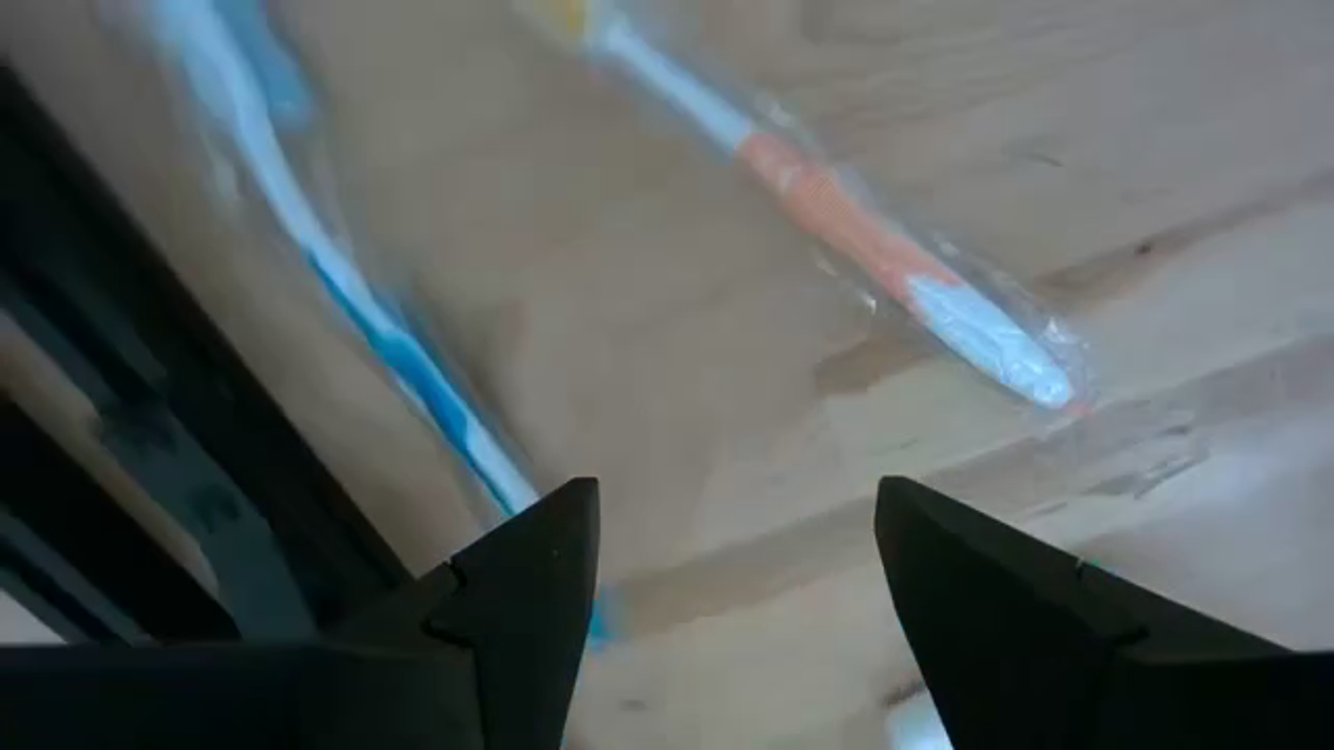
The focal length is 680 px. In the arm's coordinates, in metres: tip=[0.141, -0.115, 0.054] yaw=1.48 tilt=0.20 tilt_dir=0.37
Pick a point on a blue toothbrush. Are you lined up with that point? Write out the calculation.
Blue toothbrush: at (336, 294)
Spot straight below the gripper: (689, 325)
Offset right in the picture ≈ -0.082 m
Offset up in the picture ≈ 0.011 m
Picture right, in the arm's axes = (cos(yaw), sin(yaw)) = (cos(1.48), sin(1.48)) = (0.091, 0.996)
Picture up, in the arm's axes = (-sin(yaw), cos(yaw)) = (-0.996, 0.091)
Move = offset right × picture right + offset up × picture up = -0.082 × (0.091, 0.996) + 0.011 × (-0.996, 0.091) = (-0.018, -0.081) m
New position = tip + move = (0.141, -0.115) + (-0.018, -0.081) = (0.123, -0.196) m
Distance to move = √((-0.018)² + (-0.081)²) = 0.083 m
Lined up (within 0.02 m)? 0.083 ≥ 0.02, so no
